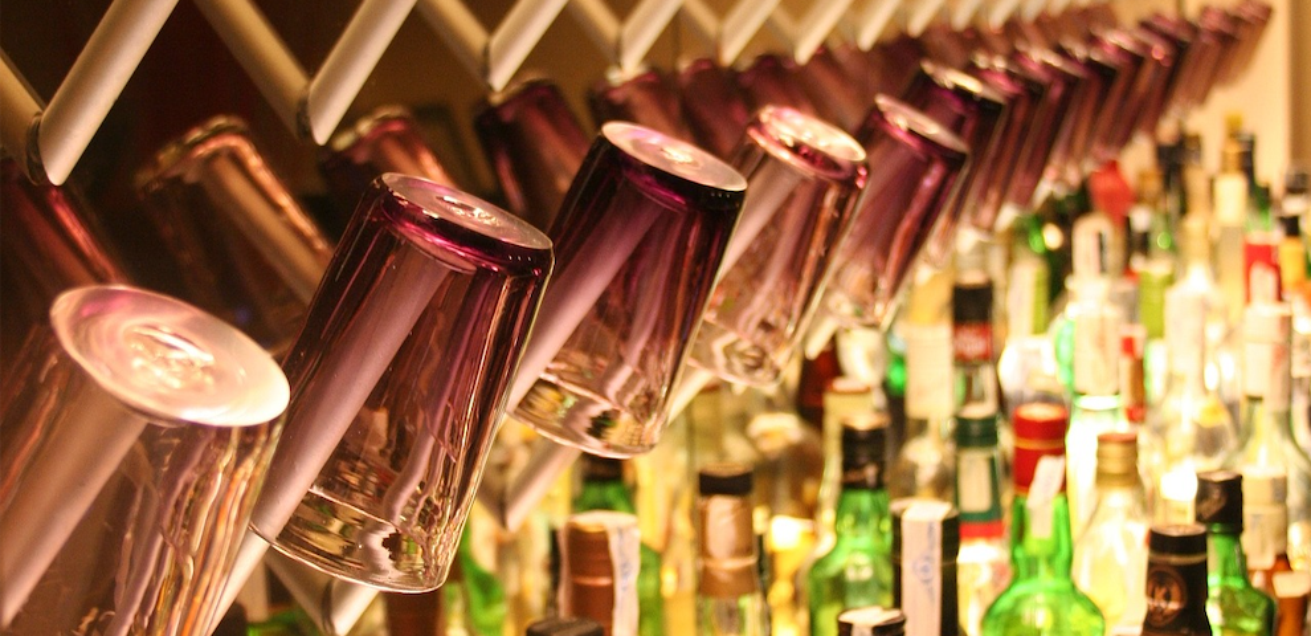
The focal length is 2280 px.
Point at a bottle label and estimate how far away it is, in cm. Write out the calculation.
Pixel: (1045, 493)
Edge pixels: (1036, 537), (1053, 455)
Size in pixels = √((1053 - 1036)² + (537 - 455)²) = 84 px
Real size ≈ 5.0 cm
Distance = focal length · real size / size in pixels = 2280 · 5.0 / 84 = 135.7 cm
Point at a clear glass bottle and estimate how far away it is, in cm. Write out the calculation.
Pixel: (1185, 412)
Edge pixels: (1177, 521), (1193, 285)
Size in pixels = √((1193 - 1177)² + (521 - 285)²) = 237 px
Real size ≈ 17.4 cm
Distance = focal length · real size / size in pixels = 2280 · 17.4 / 237 = 167.4 cm
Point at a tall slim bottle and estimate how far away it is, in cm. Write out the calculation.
Pixel: (1115, 535)
Edge pixels: (1113, 628), (1118, 435)
Size in pixels = √((1118 - 1113)² + (628 - 435)²) = 193 px
Real size ≈ 12.3 cm
Distance = focal length · real size / size in pixels = 2280 · 12.3 / 193 = 145.3 cm
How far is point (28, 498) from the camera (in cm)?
80.3
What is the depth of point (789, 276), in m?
1.044
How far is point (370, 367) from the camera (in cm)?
87.7
